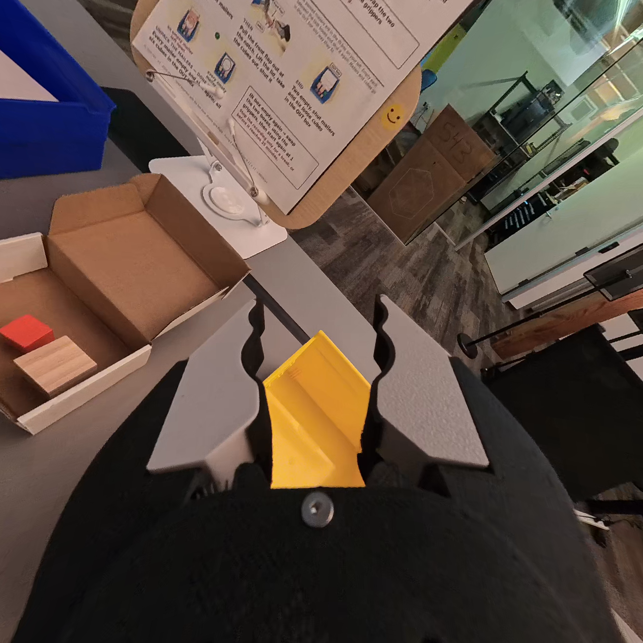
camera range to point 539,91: 4.21 m
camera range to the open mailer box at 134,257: 0.30 m
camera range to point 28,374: 0.22 m
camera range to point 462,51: 4.46 m
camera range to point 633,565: 2.18 m
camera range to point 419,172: 2.31 m
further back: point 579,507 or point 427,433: point 579,507
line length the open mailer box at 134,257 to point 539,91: 6.38 m
